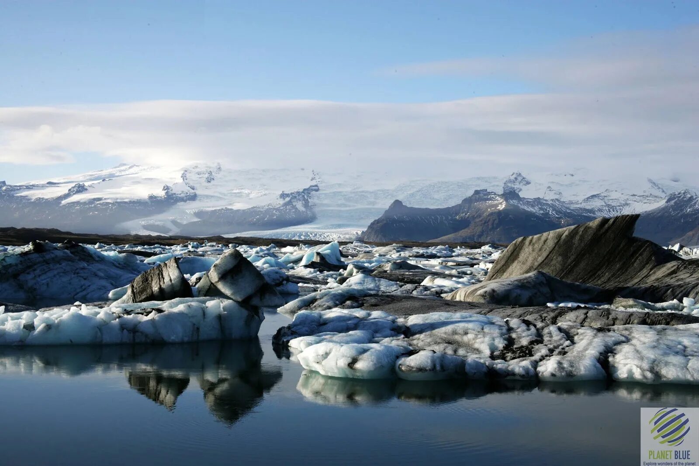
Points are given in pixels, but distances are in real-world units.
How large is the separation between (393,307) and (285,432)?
240 inches

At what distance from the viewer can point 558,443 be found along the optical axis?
22.6 feet

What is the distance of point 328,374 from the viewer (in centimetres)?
963

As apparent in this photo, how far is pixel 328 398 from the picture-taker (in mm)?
8586

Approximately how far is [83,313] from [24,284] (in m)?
7.90

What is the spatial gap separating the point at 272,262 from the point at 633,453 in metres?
23.7

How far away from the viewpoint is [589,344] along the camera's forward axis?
31.9 feet

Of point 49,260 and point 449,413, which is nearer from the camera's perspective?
point 449,413

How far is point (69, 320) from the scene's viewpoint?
11719 millimetres

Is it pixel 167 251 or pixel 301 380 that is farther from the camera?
pixel 167 251

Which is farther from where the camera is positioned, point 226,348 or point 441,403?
point 226,348

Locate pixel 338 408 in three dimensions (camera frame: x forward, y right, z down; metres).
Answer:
(8.12, -0.12, 1.95)

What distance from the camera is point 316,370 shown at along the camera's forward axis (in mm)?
9836

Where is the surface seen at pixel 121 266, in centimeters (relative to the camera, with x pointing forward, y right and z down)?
(2162, -675, 99)

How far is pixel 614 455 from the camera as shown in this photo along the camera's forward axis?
6574mm

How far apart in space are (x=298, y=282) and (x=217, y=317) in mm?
11361

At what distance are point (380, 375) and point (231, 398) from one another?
6.46 ft

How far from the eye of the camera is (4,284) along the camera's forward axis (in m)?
18.8

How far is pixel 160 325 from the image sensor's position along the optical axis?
12008mm

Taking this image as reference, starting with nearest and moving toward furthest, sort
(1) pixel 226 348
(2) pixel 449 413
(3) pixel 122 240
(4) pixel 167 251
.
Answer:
(2) pixel 449 413
(1) pixel 226 348
(4) pixel 167 251
(3) pixel 122 240

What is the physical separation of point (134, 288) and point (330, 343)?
17.4ft

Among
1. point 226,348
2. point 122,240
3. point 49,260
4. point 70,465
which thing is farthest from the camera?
point 122,240

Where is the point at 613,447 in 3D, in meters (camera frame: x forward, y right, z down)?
(6.80, 2.46, 2.00)
